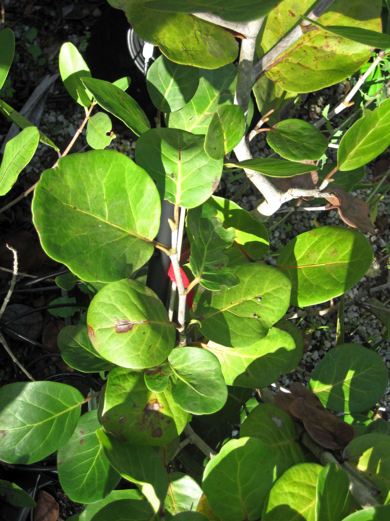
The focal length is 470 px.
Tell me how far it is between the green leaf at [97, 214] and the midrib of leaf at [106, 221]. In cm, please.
1.1 cm

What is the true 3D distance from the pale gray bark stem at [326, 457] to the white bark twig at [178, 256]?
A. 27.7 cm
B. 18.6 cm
A. 27.7 cm

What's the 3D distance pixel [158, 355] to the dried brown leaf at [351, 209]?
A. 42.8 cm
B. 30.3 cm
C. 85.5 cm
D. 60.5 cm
B. 30.3 cm

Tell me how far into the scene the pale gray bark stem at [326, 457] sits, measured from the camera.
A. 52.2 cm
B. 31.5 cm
A. 52.2 cm

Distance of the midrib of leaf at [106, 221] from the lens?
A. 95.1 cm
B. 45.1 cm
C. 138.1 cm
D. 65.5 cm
B. 45.1 cm

